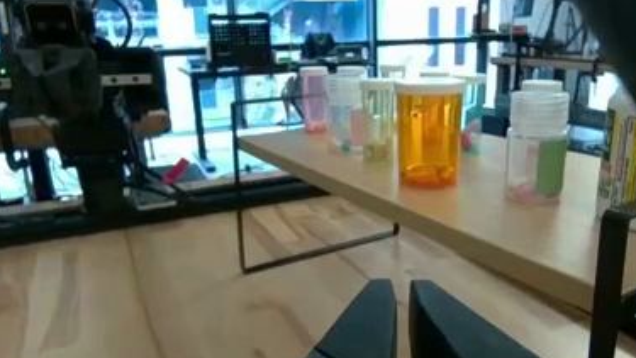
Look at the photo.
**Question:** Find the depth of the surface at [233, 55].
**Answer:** 4164 millimetres.

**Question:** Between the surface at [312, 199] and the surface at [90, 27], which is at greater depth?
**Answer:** The surface at [312, 199].

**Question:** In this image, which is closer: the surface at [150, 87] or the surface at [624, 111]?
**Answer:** The surface at [624, 111].

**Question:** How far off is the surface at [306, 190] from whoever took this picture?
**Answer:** 830 millimetres.

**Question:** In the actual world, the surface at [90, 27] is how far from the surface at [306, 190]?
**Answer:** 368 millimetres.

